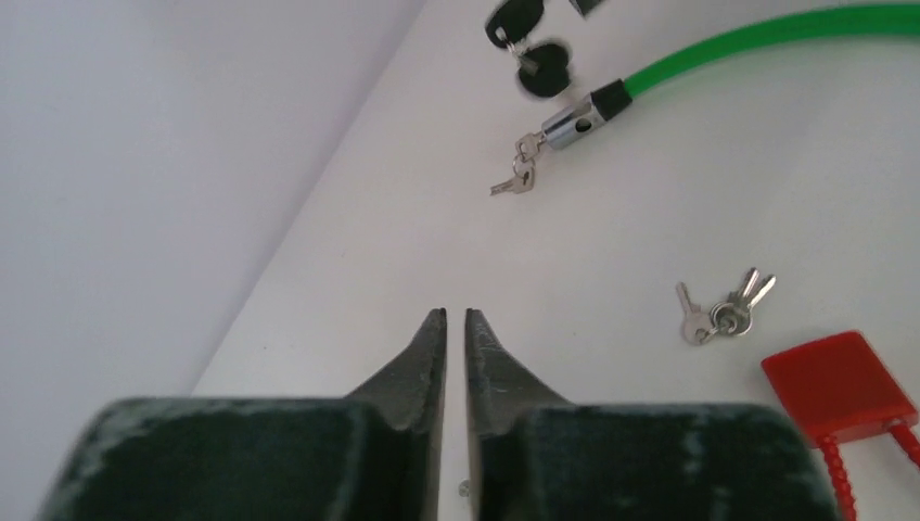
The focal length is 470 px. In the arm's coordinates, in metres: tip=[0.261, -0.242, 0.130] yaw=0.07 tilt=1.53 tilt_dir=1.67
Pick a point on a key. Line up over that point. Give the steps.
Key: at (698, 328)
Spot straight below the gripper: (623, 408)
Gap right in the picture ≈ 0.043 m
Gap up in the picture ≈ 0.026 m
Picture right, in the arm's axes = (cos(yaw), sin(yaw)) = (cos(0.07), sin(0.07)) = (0.998, 0.070)
Picture up, in the arm's axes = (-sin(yaw), cos(yaw)) = (-0.070, 0.998)
Move = gap right * picture right + gap up * picture up = 0.043 * (0.998, 0.070) + 0.026 * (-0.070, 0.998) = (0.041, 0.029) m
Goal = tip + move = (0.261, -0.242) + (0.041, 0.029) = (0.302, -0.213) m
Distance to move = sqrt(0.041^2 + 0.029^2) = 0.050 m
Already lined up (within 0.02 m)? 0.050 >= 0.02, so no
